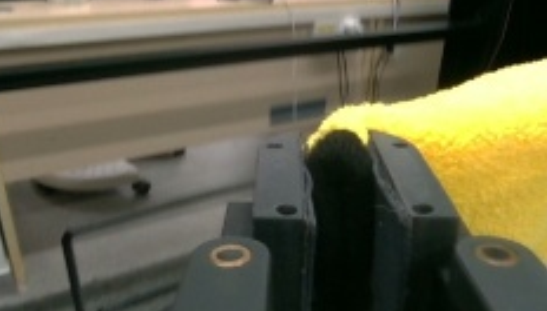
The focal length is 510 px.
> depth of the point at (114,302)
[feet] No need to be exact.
About 5 feet
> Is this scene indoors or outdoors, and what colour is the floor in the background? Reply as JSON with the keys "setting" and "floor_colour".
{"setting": "indoors", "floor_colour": "grey"}
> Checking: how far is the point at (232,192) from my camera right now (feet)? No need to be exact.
About 6 feet
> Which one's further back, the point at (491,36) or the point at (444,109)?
The point at (491,36)
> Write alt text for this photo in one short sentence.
A dark robot gripper with a fuzzy yellow cloth at its jaws, in front of a blurry indoor background.
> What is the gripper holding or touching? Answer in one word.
Cloth
